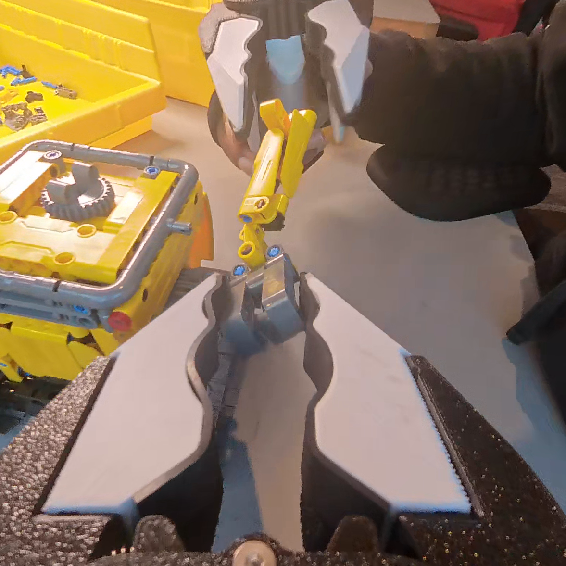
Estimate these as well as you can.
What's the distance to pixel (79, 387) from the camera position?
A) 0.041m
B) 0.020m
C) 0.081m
C
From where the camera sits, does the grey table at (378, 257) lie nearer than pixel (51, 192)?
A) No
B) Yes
A
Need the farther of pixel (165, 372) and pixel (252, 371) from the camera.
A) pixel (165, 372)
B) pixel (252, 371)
B
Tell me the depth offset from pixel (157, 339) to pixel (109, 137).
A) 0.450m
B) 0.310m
B
